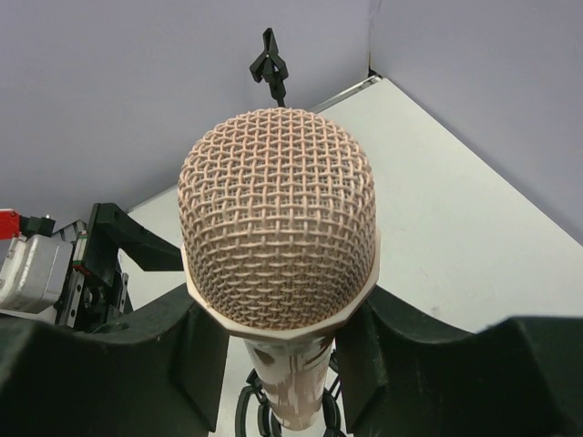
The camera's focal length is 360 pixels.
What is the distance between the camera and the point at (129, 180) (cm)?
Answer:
76.2 cm.
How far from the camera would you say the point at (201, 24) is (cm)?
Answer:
60.1 cm.
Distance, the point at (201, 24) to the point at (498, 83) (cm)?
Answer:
49.5 cm.
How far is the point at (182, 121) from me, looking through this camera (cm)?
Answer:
72.2 cm.
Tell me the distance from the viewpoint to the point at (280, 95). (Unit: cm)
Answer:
56.0 cm.
